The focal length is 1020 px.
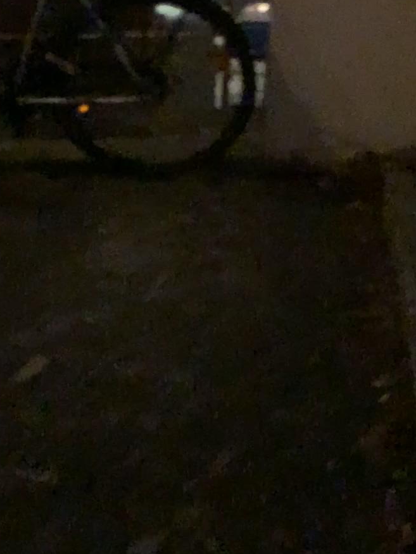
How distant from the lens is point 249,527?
2.12 meters

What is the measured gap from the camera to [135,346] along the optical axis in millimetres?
2654

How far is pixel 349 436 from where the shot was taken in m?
2.34

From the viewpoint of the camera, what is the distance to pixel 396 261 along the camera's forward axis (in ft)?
9.72

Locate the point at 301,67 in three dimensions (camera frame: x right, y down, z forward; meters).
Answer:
(0.31, -0.70, 3.36)

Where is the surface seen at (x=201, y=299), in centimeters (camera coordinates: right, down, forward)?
(-2, 6, 287)

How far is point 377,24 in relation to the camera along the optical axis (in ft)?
10.7

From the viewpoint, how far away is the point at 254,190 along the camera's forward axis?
11.3 feet

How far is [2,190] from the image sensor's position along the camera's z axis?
3.39 meters

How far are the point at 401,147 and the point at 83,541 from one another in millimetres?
1902

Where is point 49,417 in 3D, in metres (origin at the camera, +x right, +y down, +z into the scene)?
(-0.37, 0.32, 2.39)

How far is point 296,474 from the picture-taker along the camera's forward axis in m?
2.24

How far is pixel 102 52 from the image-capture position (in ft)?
11.0
